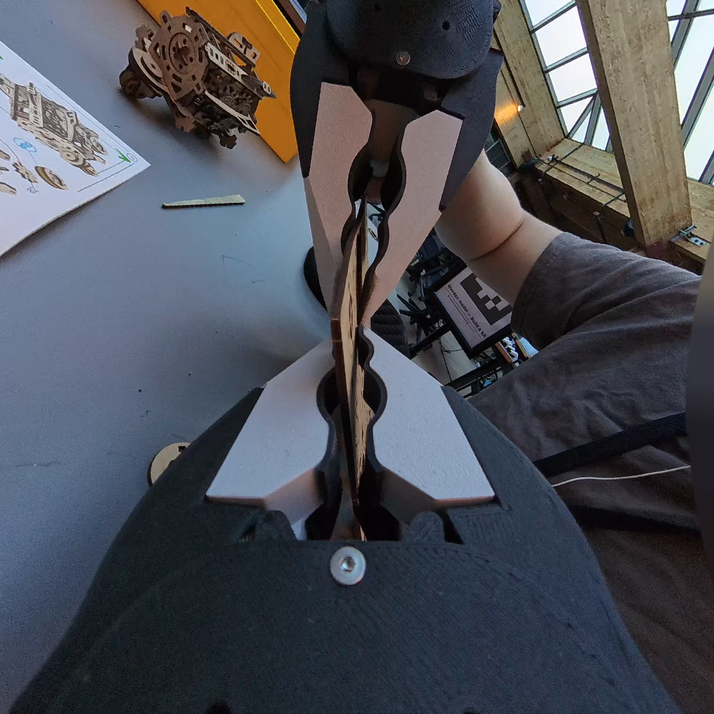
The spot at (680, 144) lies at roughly 3566 mm from the camera.
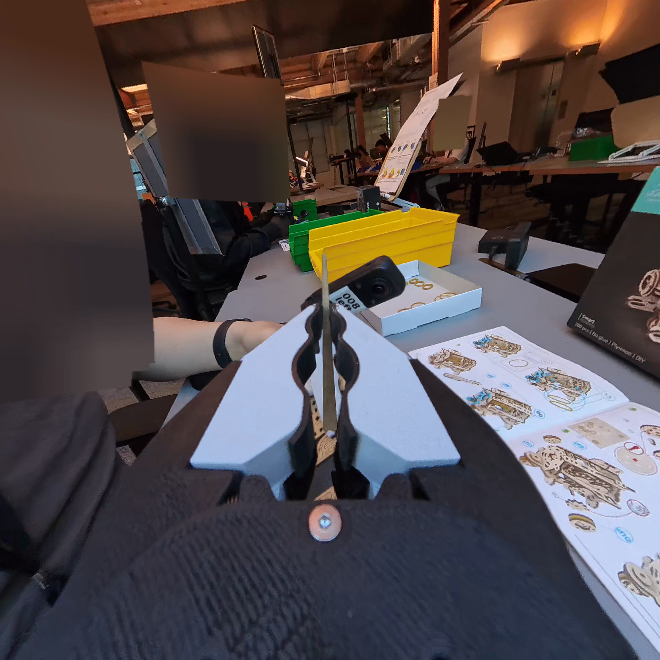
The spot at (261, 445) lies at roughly 67 mm from the camera.
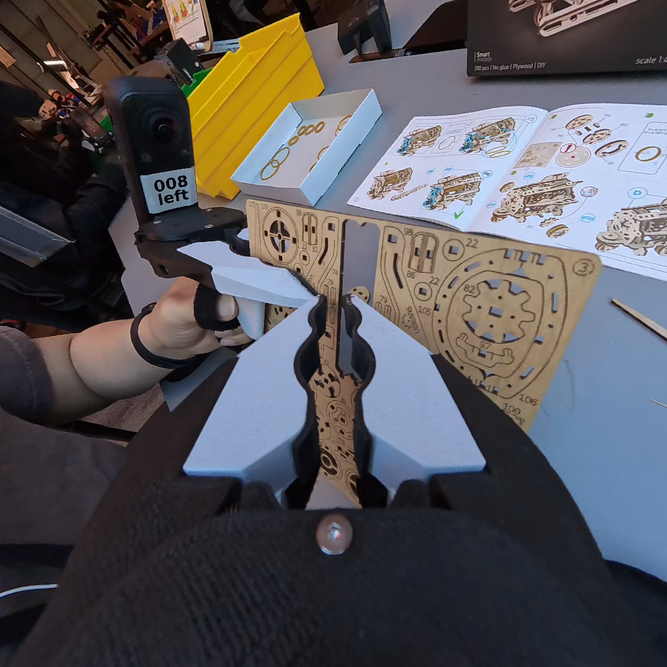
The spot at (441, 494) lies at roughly 61 mm from the camera.
